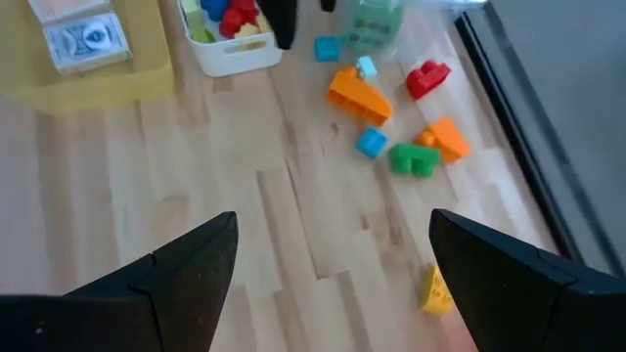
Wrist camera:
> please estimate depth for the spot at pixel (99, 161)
approximately 39.9 cm
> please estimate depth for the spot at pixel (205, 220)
approximately 39.9 cm
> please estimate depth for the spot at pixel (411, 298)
approximately 41.2 cm
